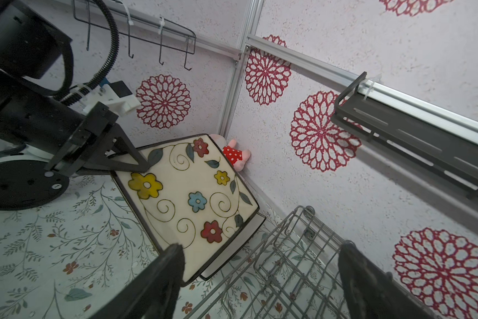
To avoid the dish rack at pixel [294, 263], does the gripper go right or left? left
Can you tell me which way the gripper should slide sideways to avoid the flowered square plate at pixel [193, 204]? right
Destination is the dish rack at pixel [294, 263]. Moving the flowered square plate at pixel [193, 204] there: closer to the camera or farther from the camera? farther
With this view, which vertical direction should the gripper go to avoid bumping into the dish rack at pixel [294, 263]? up
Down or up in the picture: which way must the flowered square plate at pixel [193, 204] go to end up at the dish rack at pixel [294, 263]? down
